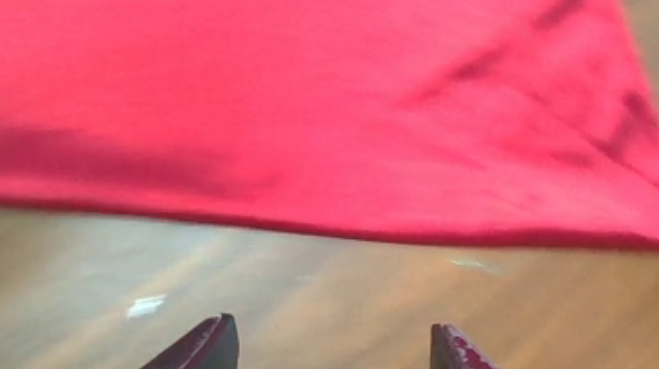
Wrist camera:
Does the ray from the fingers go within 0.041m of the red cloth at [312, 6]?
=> yes
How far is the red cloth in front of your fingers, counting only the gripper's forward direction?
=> 0.167m
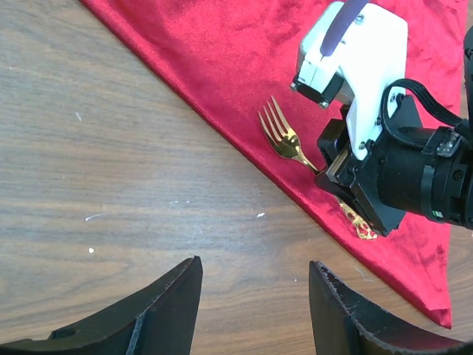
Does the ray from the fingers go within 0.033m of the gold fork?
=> no
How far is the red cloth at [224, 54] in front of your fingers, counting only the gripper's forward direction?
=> 0.206m
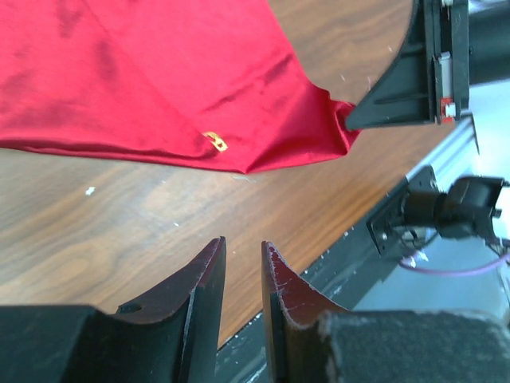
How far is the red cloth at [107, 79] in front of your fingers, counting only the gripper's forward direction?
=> 0.186m
